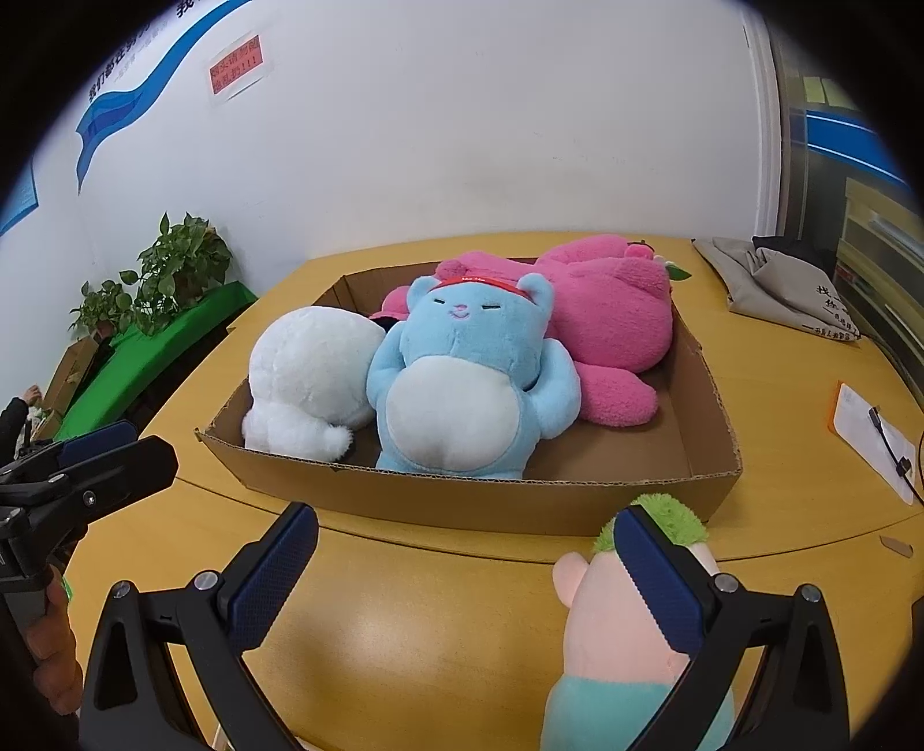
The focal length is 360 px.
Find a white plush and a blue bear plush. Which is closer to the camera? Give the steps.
White plush: pixel (309, 363), depth ≈ 27.5 cm
Blue bear plush: pixel (466, 384), depth ≈ 23.6 cm
Depths: 23.6 < 27.5
Closer to the camera: blue bear plush
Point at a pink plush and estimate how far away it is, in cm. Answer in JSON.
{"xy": [611, 316], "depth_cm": 28.7}
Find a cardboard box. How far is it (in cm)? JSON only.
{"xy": [595, 470], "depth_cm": 27.3}
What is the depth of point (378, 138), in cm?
68.4
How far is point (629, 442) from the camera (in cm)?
28.8
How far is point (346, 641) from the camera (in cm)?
20.4
